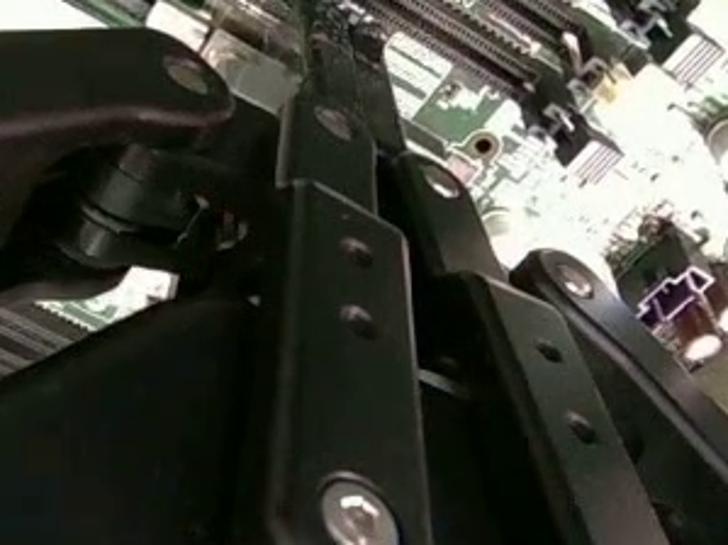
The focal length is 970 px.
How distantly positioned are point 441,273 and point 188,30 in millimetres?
63

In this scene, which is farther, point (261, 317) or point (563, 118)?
point (563, 118)

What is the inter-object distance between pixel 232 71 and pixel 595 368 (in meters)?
0.071

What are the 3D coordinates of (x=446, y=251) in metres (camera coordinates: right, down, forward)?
(0.010, -0.003, 0.119)

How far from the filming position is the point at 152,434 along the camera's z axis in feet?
0.246

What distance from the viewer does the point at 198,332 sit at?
8.8 cm

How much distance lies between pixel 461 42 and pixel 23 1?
0.069 meters

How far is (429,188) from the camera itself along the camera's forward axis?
0.132 m

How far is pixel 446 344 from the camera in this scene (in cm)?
10.9

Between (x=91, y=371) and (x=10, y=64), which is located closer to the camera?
(x=91, y=371)

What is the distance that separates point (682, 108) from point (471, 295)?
0.077m

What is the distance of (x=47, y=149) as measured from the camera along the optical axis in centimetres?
9.6

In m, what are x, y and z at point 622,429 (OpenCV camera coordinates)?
(0.030, 0.018, 0.119)

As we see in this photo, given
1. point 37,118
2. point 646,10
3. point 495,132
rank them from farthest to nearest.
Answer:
point 495,132
point 646,10
point 37,118

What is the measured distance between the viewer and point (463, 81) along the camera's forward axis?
163 millimetres

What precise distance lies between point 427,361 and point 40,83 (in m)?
0.052

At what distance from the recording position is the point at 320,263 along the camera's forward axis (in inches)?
3.71

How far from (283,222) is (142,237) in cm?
2.3

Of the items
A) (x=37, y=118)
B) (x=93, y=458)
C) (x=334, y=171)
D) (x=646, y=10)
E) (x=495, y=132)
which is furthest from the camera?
(x=495, y=132)

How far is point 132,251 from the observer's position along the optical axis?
0.373ft

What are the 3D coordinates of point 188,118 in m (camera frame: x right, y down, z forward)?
(-0.020, -0.018, 0.111)

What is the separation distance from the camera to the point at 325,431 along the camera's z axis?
0.075m

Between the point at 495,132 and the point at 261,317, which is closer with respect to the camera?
the point at 261,317
